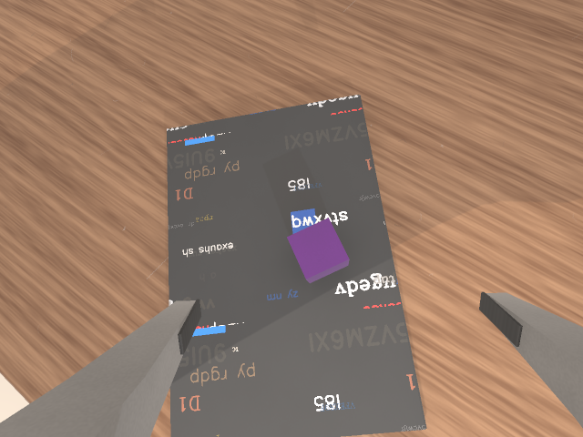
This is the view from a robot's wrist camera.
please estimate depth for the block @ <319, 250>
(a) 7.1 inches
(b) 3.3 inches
(a) 7.1 inches
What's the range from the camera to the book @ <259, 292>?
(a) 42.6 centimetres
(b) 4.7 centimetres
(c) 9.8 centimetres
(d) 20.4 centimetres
(d) 20.4 centimetres
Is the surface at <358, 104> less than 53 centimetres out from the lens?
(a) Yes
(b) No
(a) Yes
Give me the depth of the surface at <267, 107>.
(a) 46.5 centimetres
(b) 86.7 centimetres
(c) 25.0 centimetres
(c) 25.0 centimetres
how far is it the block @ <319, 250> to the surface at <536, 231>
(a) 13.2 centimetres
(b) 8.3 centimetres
(a) 13.2 centimetres
